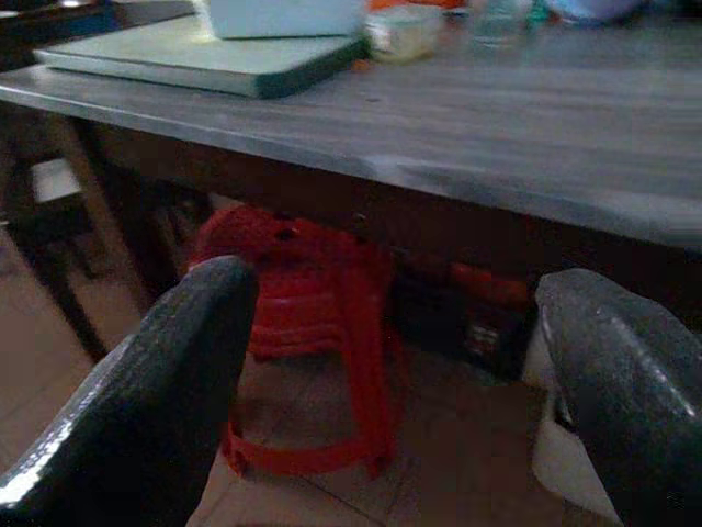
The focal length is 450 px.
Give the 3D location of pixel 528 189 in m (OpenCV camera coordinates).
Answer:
(0.098, -0.038, 0.244)

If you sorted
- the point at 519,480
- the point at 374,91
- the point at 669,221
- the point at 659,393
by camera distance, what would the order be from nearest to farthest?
the point at 659,393, the point at 669,221, the point at 374,91, the point at 519,480

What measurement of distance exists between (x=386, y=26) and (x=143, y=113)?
258mm

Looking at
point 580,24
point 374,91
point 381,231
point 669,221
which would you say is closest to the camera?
point 669,221

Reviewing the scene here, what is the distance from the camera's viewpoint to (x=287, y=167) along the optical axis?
341mm

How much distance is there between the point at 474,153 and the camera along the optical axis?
284 millimetres

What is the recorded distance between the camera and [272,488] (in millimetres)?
858

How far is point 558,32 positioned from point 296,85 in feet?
1.122

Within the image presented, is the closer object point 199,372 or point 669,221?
point 199,372

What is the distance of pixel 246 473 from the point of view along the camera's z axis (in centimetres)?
88.0

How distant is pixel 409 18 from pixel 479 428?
76.8cm

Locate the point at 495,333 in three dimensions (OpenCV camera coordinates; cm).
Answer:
(31.1, 15.7, 94.8)

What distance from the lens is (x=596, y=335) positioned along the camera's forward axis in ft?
0.251

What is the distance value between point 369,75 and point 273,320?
33.8cm

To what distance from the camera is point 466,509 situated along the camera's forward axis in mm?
802

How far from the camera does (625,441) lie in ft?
0.224

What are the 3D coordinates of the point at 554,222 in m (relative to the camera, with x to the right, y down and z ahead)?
(0.114, -0.021, 0.247)

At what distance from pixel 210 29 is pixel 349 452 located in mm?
696

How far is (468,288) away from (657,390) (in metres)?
0.896

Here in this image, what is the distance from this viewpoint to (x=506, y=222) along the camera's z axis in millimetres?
263

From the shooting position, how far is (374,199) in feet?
1.020

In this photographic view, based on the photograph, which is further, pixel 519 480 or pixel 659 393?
pixel 519 480

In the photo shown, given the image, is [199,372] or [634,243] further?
[634,243]
